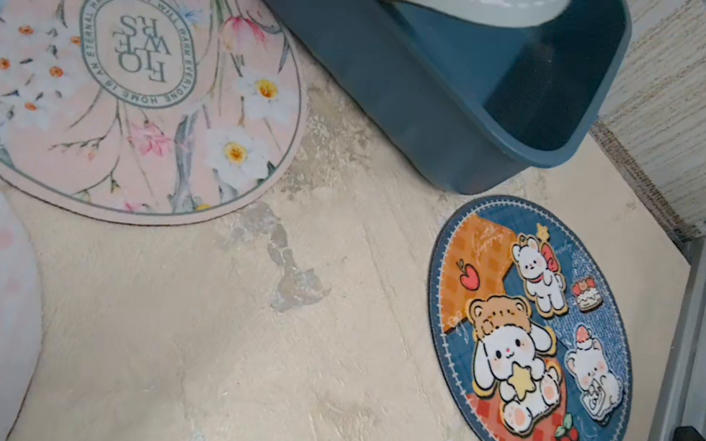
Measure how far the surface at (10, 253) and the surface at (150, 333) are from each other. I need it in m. roughly 0.057 metres
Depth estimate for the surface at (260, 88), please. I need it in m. roughly 0.276 metres
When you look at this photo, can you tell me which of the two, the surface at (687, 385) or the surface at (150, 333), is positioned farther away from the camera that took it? the surface at (687, 385)
